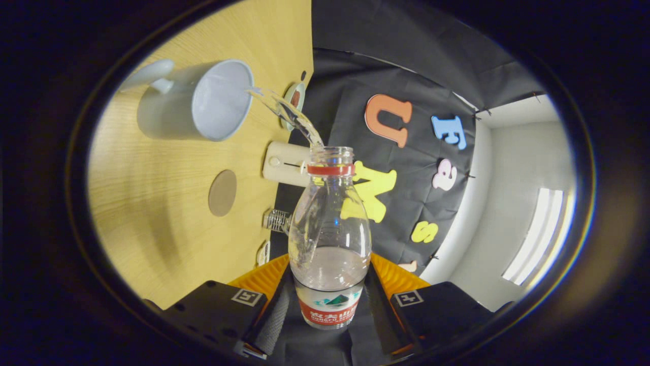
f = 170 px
From the camera, how far is the point at (x=274, y=90)? Answer: approx. 36.3 centimeters
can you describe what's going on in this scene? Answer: a gripper is holding a clear plastic bottle while liquid is poured into it from a pale mug. there's a light wooden surface on the left and black fabric with big colourful letters on the right. a pale wall with a bright patch is visible at the far right.
is the camera less than 10 centimeters away from the point at (x=235, y=140)
Answer yes or no. Answer: no
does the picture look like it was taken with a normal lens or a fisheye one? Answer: it looks like a fisheye lens, with a curved view and dark edges all around.
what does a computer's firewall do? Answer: it filters network traffic and blocks connections that aren't allowed.
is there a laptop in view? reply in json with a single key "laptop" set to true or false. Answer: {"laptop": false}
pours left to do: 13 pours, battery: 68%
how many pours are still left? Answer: 13 pours
Looking at this photo, what's the depth of the point at (x=205, y=169)? Answer: approx. 22.4 centimeters
Work out how far the round brown coaster at (x=222, y=192) is from the camera's viewpoint. Answer: approx. 29.2 centimeters
